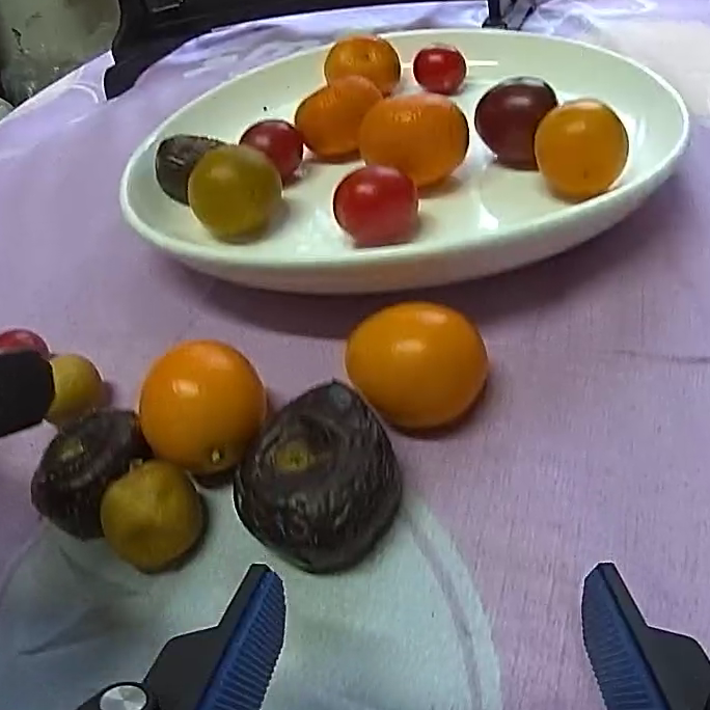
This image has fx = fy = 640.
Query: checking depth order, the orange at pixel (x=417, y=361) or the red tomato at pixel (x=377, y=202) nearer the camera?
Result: the orange
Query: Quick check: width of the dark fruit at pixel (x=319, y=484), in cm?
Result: approx. 4.1 cm
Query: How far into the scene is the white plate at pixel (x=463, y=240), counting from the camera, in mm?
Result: approx. 179 mm
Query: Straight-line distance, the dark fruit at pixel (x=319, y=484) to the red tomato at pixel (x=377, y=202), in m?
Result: approx. 0.112 m
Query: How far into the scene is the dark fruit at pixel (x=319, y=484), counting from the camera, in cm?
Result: approx. 15.0 cm
